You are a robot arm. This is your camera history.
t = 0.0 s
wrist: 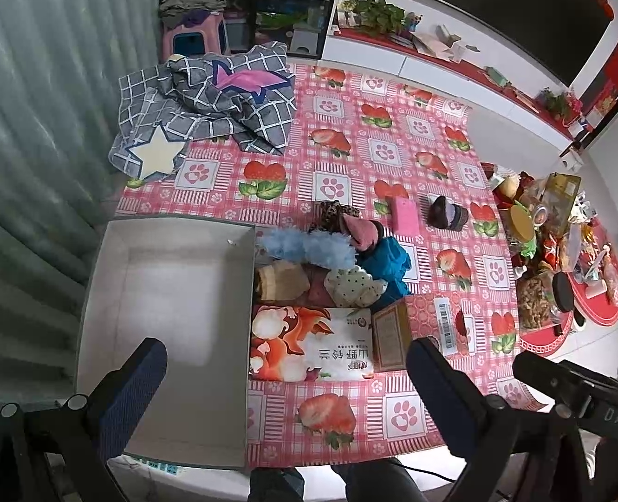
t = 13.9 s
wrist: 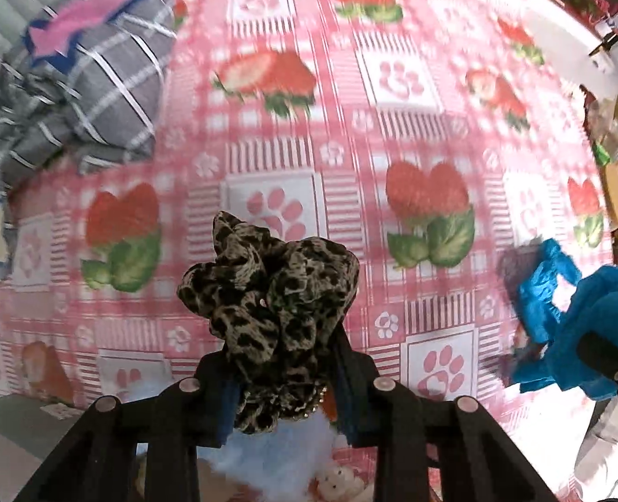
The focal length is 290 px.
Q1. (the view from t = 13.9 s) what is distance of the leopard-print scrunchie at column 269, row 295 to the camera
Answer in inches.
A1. 3.9 inches

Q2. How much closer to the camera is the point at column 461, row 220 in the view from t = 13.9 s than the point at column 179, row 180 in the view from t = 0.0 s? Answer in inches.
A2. 9.9 inches

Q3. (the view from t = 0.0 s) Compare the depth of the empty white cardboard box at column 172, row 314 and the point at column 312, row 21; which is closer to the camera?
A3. the empty white cardboard box at column 172, row 314

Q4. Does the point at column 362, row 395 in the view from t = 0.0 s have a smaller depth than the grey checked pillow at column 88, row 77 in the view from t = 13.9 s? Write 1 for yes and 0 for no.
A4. 0

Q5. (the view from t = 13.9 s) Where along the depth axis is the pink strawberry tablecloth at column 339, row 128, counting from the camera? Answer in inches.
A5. 8.2 inches

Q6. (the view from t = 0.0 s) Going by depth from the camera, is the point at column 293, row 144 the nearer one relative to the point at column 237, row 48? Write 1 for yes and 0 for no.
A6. 1

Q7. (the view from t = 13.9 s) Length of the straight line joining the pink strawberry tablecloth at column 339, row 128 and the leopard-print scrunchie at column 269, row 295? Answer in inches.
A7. 6.3 inches

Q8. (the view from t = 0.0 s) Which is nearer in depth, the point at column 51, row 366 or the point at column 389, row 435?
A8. the point at column 389, row 435

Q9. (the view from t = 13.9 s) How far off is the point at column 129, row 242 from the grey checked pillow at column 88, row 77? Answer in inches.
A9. 5.5 inches

